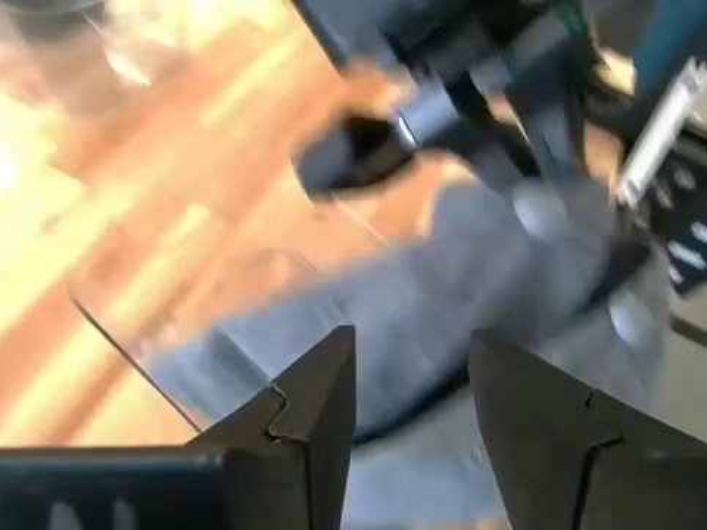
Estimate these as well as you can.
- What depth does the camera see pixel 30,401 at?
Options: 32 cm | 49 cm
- 32 cm
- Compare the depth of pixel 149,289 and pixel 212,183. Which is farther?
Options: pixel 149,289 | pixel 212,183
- pixel 212,183
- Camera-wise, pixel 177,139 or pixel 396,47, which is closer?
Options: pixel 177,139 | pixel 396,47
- pixel 396,47
